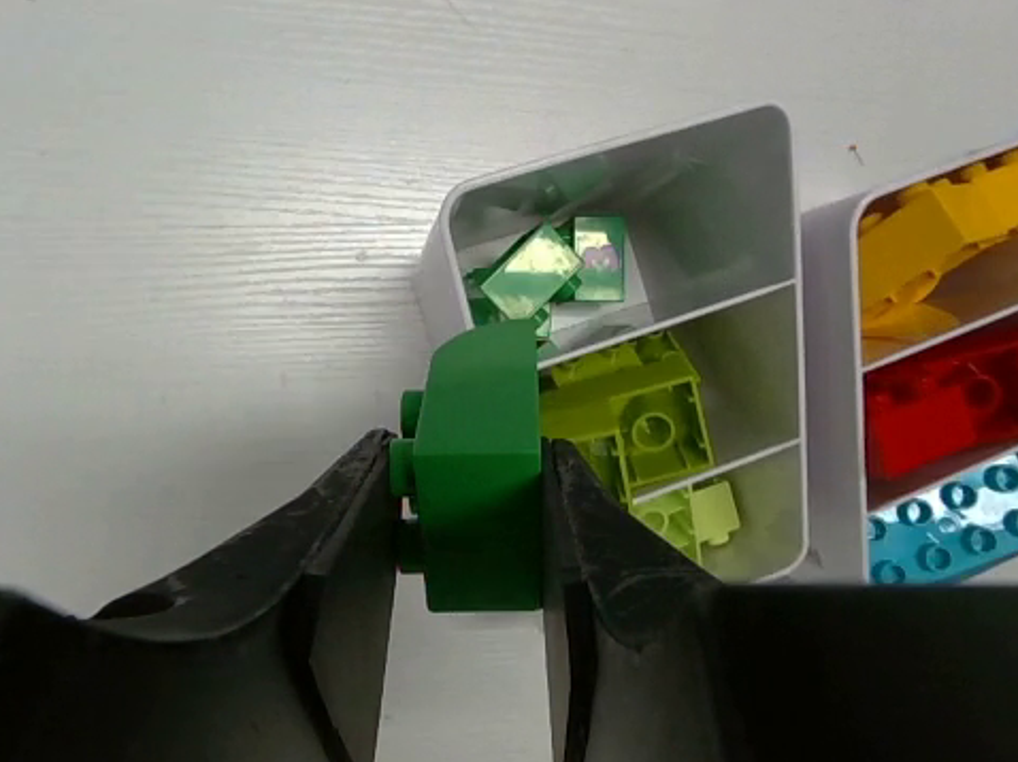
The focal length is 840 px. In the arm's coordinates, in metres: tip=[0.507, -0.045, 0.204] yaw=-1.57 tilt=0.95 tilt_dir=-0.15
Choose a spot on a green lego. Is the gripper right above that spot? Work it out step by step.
Green lego: at (467, 454)
Where the gripper would land: (471, 455)
Offset right in the picture ~ -0.003 m
Offset up in the picture ~ 0.002 m
Picture right, in the arm's axes = (cos(yaw), sin(yaw)) = (cos(-1.57), sin(-1.57)) = (0.001, -1.000)
Picture up, in the arm's axes = (-sin(yaw), cos(yaw)) = (1.000, 0.001)
Move = offset right * picture right + offset up * picture up = -0.003 * (0.001, -1.000) + 0.002 * (1.000, 0.001) = (0.002, 0.003) m
New position = tip + move = (0.507, -0.045) + (0.002, 0.003) = (0.509, -0.042) m
Distance to move = sqrt(0.002**2 + 0.003**2) = 0.004 m
Lined up (within 0.02 m)? 0.004 < 0.02, so yes
